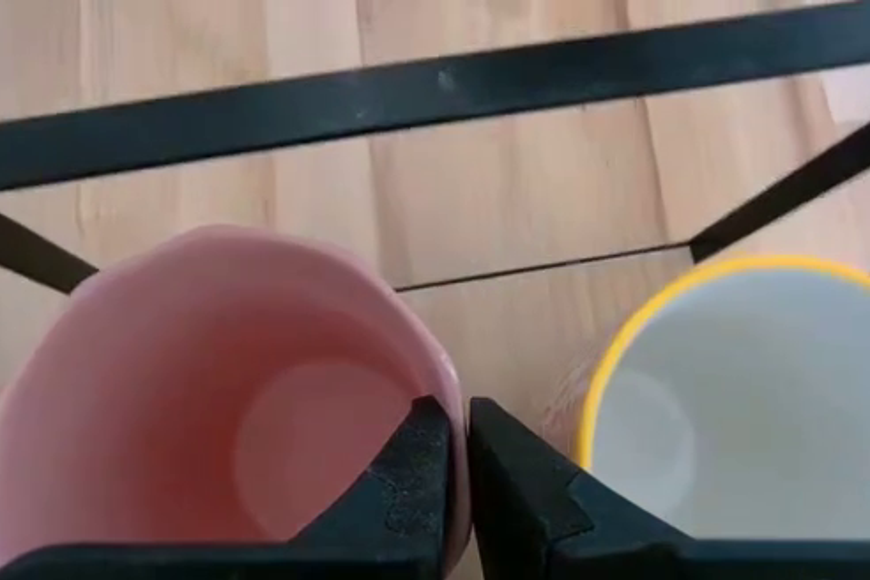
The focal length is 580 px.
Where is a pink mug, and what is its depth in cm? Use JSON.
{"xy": [204, 405], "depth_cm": 14.4}
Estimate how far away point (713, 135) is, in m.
0.28
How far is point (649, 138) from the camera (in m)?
0.28
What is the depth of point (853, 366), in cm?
12.6
